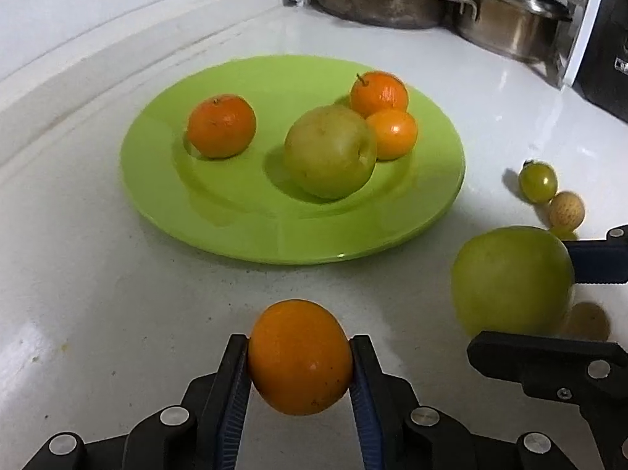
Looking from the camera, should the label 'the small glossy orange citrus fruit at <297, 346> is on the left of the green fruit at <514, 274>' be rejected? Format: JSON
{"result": "no"}
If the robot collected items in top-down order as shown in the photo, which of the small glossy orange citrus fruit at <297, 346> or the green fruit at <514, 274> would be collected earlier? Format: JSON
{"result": "the green fruit"}
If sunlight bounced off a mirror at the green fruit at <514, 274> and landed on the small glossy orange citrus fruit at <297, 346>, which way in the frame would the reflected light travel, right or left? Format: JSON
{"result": "left"}
